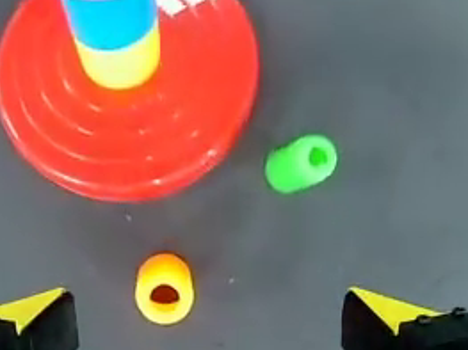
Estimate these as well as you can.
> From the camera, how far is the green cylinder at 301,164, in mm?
186mm
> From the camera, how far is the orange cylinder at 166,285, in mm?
176mm
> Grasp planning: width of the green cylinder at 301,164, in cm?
2.5cm
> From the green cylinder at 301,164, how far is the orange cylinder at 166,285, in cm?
9.0cm
